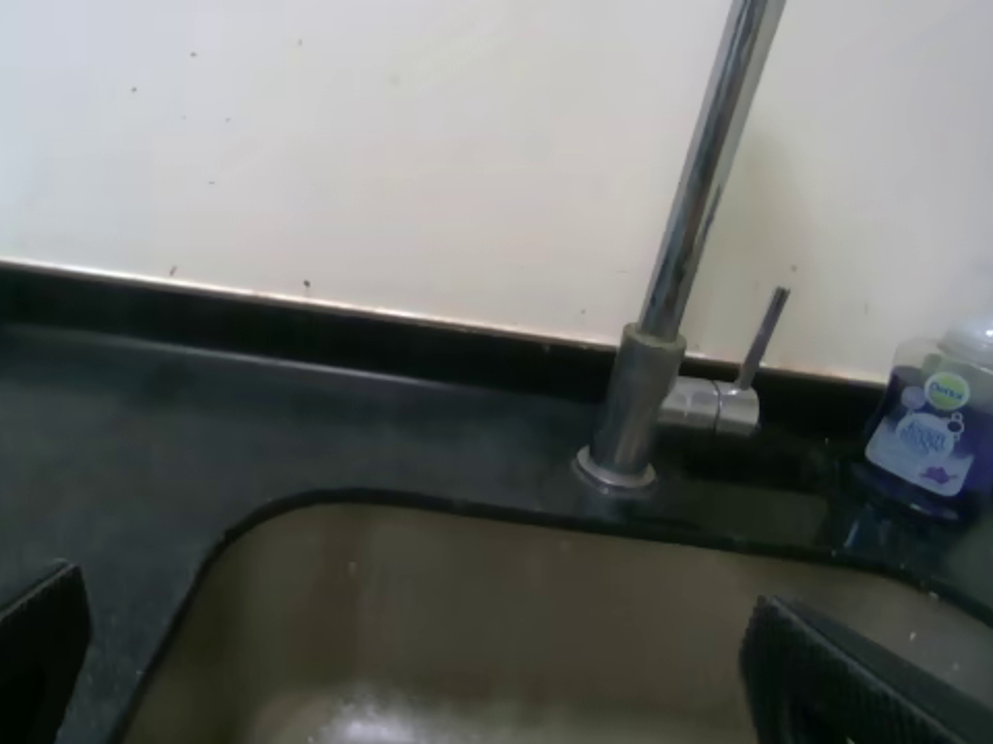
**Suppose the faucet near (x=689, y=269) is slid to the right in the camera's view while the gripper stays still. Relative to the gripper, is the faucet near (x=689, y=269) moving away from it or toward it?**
away from it

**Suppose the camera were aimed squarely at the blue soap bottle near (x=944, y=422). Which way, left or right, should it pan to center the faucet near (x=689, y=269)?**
left

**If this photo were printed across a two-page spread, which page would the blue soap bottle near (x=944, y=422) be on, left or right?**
right

